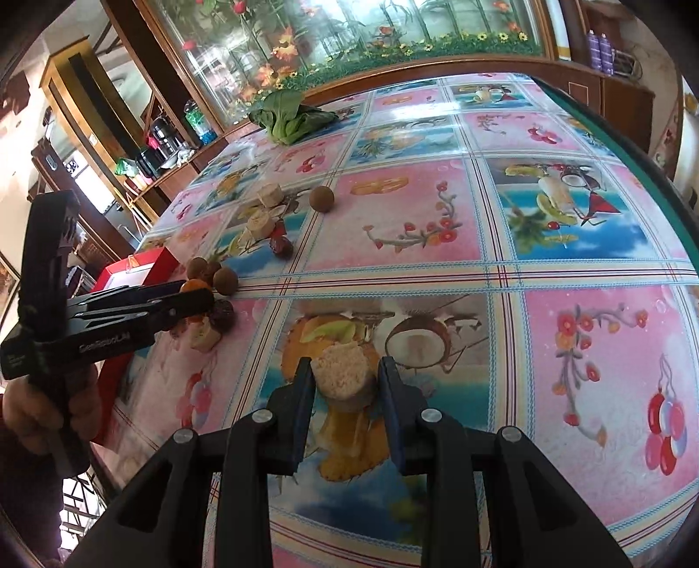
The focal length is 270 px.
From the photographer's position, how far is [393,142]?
27.2 centimetres

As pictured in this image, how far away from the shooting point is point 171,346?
0.659 feet

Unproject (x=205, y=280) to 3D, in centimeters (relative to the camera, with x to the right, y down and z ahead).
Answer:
(-12.6, -1.4, 21.9)

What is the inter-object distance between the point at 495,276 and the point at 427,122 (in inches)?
10.40

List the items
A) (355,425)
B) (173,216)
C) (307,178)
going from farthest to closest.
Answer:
(173,216) → (307,178) → (355,425)

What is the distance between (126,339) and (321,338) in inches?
4.41

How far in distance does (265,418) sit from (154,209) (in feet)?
7.59

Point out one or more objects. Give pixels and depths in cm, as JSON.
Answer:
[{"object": "banana chunk", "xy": [343, 376], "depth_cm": 10.3}]

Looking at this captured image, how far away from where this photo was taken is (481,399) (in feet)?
0.33

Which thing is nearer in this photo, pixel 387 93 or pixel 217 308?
pixel 217 308

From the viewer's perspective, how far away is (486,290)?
0.425 ft

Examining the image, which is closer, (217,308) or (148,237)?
(217,308)

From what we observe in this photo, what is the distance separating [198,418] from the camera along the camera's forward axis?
0.476 ft

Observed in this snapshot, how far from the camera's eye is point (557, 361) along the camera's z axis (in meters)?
0.09

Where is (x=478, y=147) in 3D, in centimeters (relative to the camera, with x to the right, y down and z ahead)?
(12.9, -14.5, 21.3)

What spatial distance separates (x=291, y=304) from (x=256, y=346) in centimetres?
3.6

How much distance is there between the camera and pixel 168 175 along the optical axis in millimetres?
1277

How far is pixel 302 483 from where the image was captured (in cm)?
10.2
